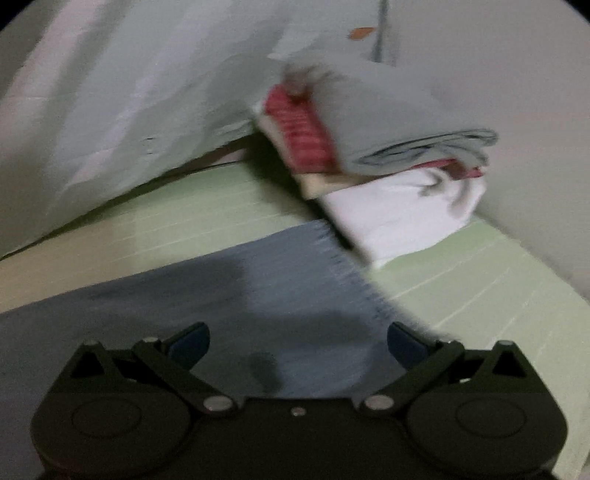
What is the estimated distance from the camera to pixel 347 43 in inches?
15.66

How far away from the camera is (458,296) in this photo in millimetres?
238

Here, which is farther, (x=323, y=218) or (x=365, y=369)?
(x=323, y=218)

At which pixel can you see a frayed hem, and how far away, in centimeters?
(354, 269), 25.1 centimeters

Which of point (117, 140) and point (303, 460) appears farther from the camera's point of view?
point (117, 140)

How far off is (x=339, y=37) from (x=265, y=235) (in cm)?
39.6

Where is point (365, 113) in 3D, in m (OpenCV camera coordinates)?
(0.058, -0.131, 0.224)

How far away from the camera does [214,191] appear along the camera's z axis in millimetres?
427

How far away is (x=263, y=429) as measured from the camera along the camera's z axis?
47 mm

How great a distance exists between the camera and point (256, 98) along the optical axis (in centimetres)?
42.0

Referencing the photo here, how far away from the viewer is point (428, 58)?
1.149 ft

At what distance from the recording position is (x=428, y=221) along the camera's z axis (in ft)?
0.883

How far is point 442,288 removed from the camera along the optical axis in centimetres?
24.8

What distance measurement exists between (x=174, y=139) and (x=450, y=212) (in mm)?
398

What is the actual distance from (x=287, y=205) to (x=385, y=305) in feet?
0.715

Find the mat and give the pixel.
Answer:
(479, 280)

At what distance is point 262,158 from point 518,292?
20.46 inches

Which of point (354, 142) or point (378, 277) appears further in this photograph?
point (378, 277)

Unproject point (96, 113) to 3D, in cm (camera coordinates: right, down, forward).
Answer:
(-28.6, -19.9, 26.5)
